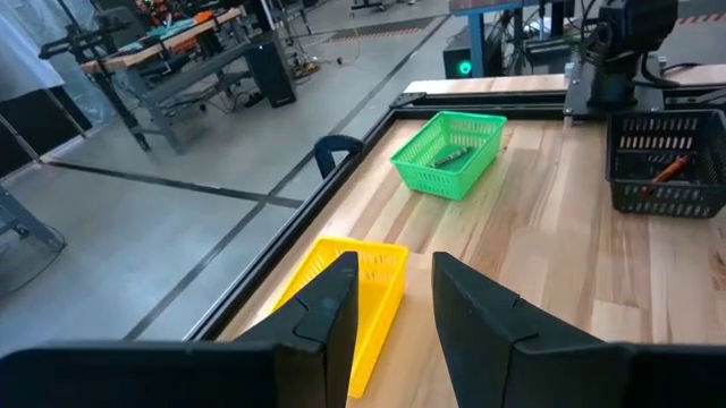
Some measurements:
Query: How far away from the viewer does the orange crayon at (669, 168) sit?
Result: I'd say 0.44 m.
Query: How far from the camera would you say the point at (421, 22) is?
Result: Around 4.70 m.
Query: Is the point at (410, 219) located more distant from the camera compared to the point at (111, 69)?
Result: no
